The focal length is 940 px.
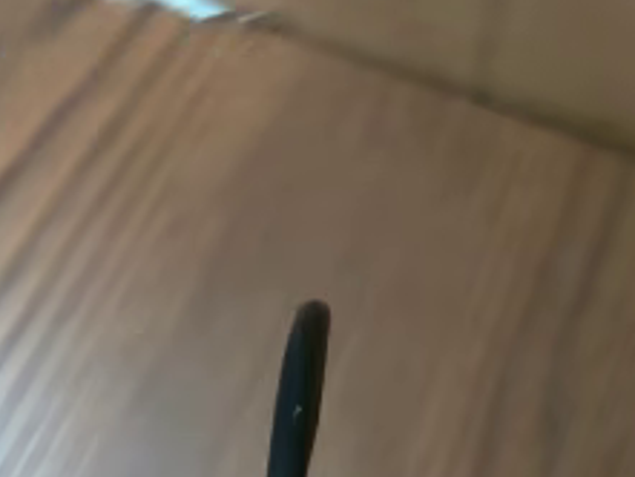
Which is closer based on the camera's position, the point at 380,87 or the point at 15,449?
the point at 15,449

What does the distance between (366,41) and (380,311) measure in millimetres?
89

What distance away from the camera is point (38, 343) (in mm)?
297

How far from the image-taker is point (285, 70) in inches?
12.50

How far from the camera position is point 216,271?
0.30 m

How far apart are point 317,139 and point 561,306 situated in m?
0.09

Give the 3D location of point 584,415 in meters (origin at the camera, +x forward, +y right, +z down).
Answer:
(0.269, 0.077, 0.051)

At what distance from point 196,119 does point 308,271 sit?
67 millimetres

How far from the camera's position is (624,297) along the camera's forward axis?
27.9cm

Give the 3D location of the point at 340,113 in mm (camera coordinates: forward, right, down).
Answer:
(310, 7, -40)

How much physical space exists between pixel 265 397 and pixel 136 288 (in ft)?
0.18

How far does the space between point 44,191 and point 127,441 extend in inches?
3.57

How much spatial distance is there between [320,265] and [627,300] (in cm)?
9.3

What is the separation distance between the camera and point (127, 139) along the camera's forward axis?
1.039 ft

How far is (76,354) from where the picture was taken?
11.58 inches

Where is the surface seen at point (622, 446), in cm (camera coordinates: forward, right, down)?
(26.6, 8.7, 6.0)

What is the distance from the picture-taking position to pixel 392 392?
27.8 cm

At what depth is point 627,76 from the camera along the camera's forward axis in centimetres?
25.9

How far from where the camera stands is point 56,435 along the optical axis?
286mm
